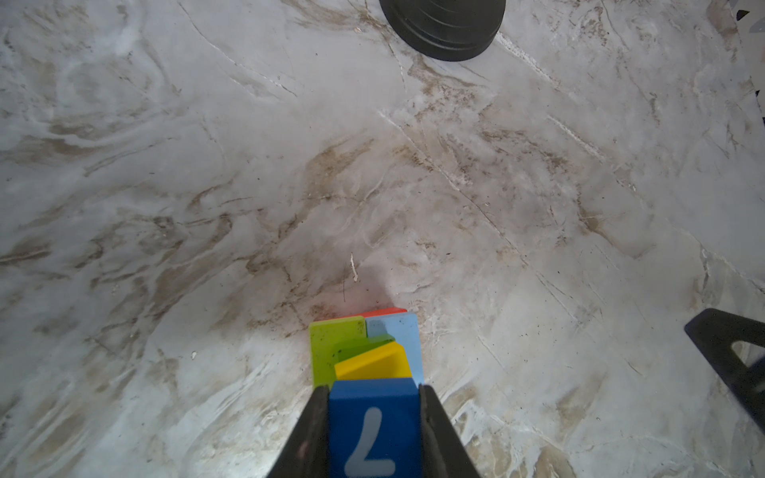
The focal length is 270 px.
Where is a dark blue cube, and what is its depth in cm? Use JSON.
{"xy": [375, 427], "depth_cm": 8.4}
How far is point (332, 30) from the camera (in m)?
0.215
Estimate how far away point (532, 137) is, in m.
0.240
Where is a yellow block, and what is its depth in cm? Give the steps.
Position in the image: (373, 363)
Edge pixels: (341, 361), (406, 358)
Apparent size = √((406 − 341)² + (361 − 358)²) = 65 px
Real size ≈ 2.9 cm
Depth = focal length × real size ÷ apparent size = 270 × 2.9 ÷ 65 = 12.0 cm
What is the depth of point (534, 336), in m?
0.213
